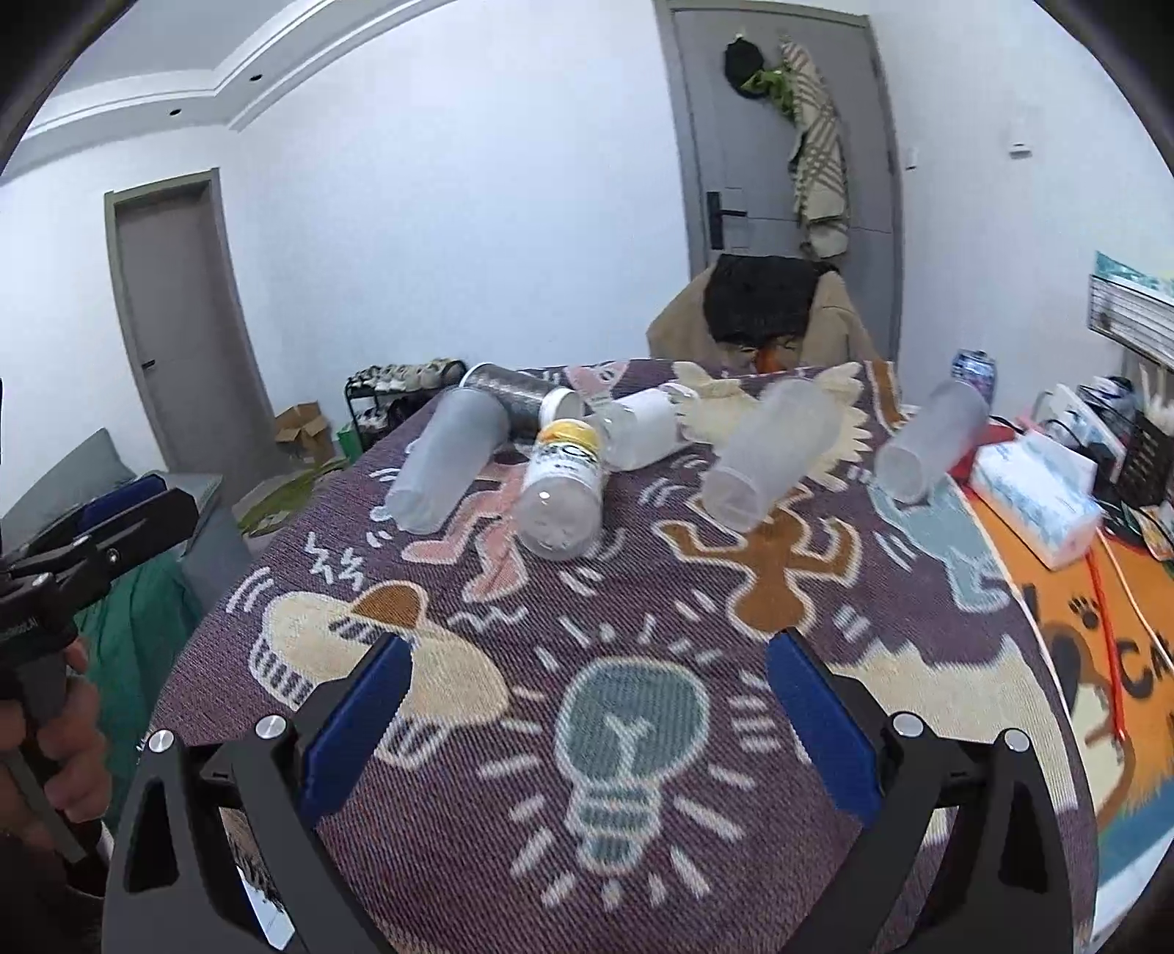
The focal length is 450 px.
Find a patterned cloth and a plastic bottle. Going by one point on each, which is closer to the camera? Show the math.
Patterned cloth: pixel (588, 770), depth ≈ 19.7 cm
Plastic bottle: pixel (560, 505), depth ≈ 31.3 cm
Compare the depths: 19.7 < 31.3
Answer: patterned cloth
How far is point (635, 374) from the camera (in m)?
0.597
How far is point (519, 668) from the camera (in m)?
0.254
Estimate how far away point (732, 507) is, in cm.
32.9
